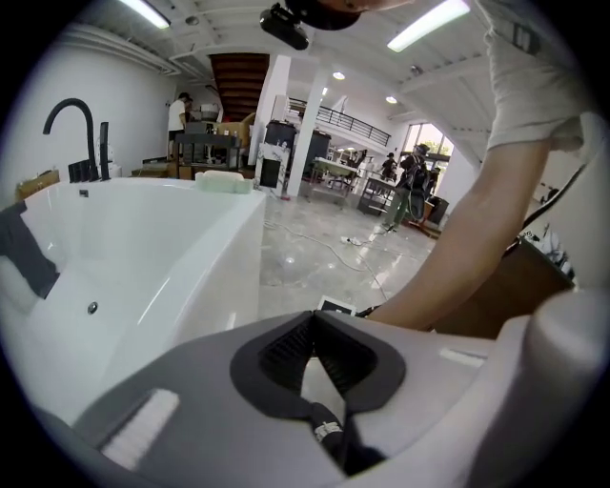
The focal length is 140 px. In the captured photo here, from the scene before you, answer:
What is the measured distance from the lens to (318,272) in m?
0.99

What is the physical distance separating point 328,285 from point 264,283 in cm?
40.0

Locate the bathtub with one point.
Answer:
(144, 249)

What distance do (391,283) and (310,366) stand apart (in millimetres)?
926

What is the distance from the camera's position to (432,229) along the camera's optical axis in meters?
3.43

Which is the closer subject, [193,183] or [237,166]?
[193,183]

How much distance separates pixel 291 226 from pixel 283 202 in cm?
79.4

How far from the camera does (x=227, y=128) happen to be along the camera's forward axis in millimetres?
1841

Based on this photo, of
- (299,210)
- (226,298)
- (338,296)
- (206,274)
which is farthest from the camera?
(299,210)

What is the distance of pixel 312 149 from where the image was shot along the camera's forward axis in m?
2.47

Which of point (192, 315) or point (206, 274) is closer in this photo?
point (192, 315)

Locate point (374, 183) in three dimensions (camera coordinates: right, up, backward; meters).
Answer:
(1.324, 1.161, -2.593)

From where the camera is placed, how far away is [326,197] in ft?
9.69

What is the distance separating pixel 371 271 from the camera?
115.4 centimetres

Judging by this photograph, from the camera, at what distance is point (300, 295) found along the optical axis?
0.78m

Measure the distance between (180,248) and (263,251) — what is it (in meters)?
0.74

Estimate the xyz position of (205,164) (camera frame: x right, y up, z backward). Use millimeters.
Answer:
(-1687, 1279, -1904)

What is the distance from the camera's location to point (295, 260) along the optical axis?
1.03 metres
